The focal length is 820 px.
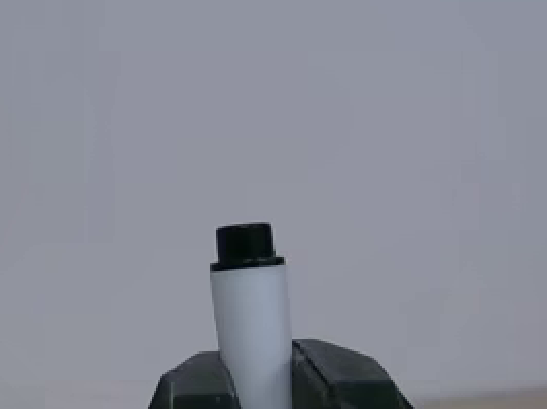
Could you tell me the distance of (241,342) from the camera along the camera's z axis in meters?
0.093

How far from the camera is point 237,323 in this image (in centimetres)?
9.4

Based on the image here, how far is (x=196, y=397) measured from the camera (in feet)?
0.261

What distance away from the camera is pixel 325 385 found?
0.081 metres

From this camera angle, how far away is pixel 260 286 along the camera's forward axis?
94 mm
